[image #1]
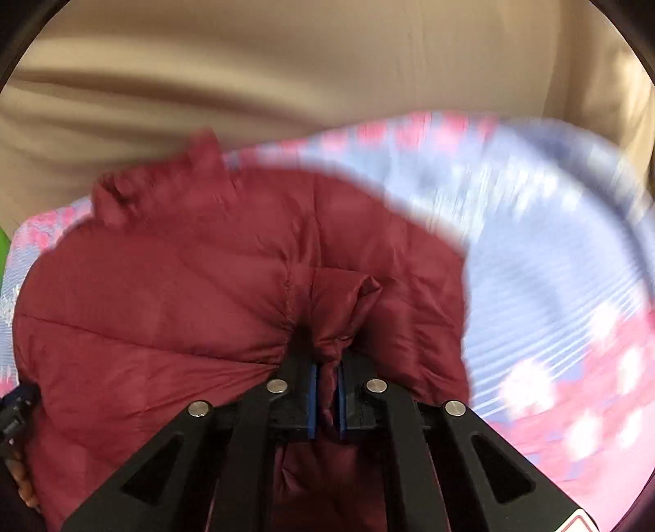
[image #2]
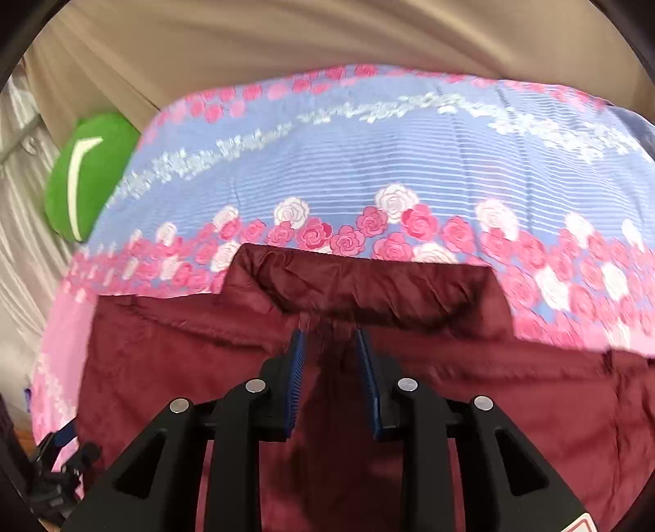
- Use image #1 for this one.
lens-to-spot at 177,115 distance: 7 inches.
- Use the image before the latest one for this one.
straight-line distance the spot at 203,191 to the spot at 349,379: 7 inches.
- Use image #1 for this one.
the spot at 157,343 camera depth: 5 inches.
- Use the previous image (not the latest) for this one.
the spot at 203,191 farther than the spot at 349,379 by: 4 inches.
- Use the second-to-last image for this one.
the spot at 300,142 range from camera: 10 inches.
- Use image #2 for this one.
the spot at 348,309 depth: 6 inches.
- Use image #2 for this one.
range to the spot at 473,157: 8 inches.
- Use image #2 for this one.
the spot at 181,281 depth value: 10 inches.
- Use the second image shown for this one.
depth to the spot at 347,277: 7 inches.
